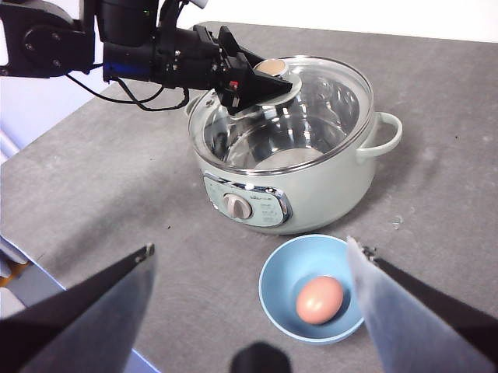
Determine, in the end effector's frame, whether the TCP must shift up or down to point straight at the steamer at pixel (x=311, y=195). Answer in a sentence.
In the gripper's own frame, pointing straight at the steamer at pixel (x=311, y=195) requires the gripper to move down.

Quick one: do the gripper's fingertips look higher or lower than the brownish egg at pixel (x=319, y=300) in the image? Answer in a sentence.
In the image, the gripper's fingertips appear higher than the brownish egg at pixel (x=319, y=300).

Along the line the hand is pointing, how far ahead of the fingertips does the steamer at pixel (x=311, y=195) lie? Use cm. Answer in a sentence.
In the pointing direction, the distance still to close between the jaws and the steamer at pixel (x=311, y=195) is 25.2 cm.

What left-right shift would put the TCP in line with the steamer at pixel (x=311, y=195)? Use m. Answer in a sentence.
Laterally, the steamer at pixel (x=311, y=195) lies away from the gripper tips by 0.065 m right.

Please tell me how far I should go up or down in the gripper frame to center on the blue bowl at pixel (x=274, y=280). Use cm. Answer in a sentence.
The gripper's vertical error to the blue bowl at pixel (x=274, y=280), expressed in its own frame, is 17.3 cm down.

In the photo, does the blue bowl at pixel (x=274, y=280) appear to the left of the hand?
no

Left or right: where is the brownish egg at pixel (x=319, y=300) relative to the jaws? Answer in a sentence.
For alignment with the brownish egg at pixel (x=319, y=300), the direction of travel is right.

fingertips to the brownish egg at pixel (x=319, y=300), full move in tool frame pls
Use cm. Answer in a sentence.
Measured from the fingertips in gripper coordinates, the brownish egg at pixel (x=319, y=300) lies 6.8 cm right, 17.6 cm down and 18.7 cm forward.

